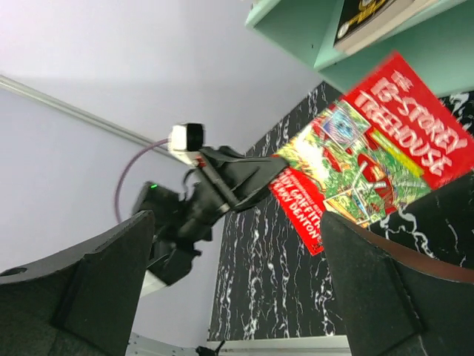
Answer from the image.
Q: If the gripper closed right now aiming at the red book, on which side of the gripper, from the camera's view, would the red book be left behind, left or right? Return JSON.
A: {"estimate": "right"}
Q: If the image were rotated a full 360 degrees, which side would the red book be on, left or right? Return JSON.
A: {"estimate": "right"}
